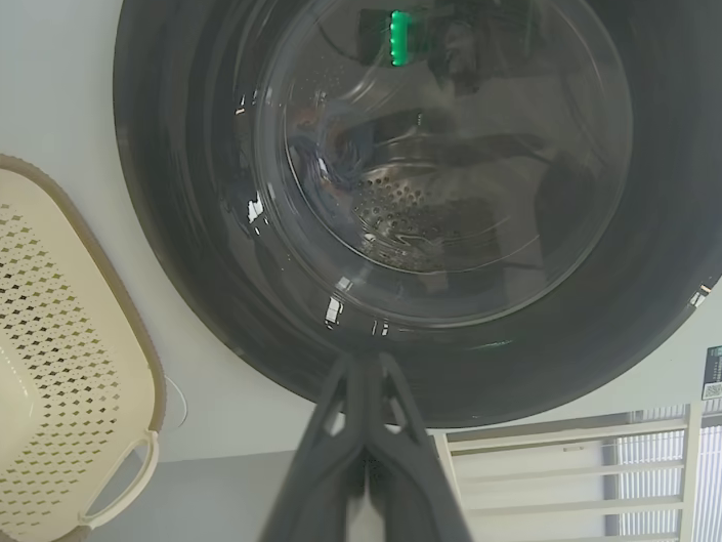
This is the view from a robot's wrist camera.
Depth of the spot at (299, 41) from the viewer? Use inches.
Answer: 14.7 inches
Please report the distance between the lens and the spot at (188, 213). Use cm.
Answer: 39.7 centimetres
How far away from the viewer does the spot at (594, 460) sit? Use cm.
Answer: 155.9 centimetres
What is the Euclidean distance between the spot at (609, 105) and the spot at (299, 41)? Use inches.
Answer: 9.3 inches
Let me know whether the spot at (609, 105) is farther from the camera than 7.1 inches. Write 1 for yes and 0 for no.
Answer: 1
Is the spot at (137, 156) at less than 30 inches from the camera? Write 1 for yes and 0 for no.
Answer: 1
